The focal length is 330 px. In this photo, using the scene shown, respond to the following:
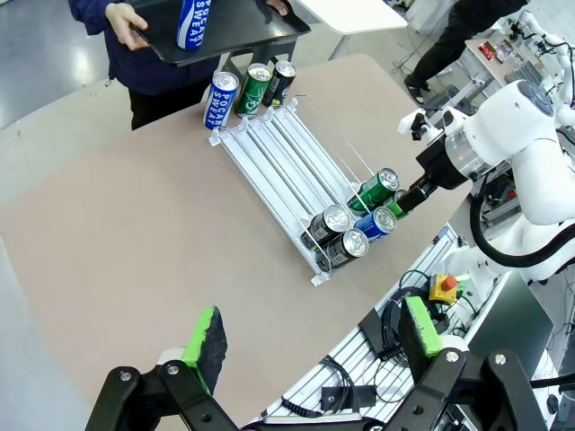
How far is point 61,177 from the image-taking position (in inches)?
20.63

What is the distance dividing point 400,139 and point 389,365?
0.639 m

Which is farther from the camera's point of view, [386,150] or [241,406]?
[386,150]

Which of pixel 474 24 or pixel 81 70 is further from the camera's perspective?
pixel 474 24

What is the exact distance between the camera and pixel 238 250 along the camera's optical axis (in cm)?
60.4

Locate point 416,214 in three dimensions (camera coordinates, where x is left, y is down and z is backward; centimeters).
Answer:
(-33.8, -1.3, -80.7)

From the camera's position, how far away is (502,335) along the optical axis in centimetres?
86.8

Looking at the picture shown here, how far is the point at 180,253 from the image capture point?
1.845 ft

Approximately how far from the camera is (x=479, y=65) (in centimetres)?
273.3

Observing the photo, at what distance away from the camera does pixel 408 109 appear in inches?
38.54

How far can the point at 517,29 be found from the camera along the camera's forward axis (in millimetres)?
2076

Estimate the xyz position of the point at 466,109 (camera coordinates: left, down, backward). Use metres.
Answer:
(-1.397, -0.850, -2.167)

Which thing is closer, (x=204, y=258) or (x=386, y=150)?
(x=204, y=258)

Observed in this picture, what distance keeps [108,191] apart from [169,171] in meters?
0.129

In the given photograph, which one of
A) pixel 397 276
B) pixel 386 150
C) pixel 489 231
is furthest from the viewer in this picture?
pixel 489 231

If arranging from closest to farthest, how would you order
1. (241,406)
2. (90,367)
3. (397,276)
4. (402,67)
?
(90,367) < (241,406) < (397,276) < (402,67)

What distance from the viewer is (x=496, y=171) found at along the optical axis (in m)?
1.985

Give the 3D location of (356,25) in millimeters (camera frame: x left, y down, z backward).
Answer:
(-273, -766, -1110)

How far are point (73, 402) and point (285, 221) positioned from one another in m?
1.201

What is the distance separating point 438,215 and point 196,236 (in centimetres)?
64.6

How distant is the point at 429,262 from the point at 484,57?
1.403 m

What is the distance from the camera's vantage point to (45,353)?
100.8 cm

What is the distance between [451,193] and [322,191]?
0.457 meters
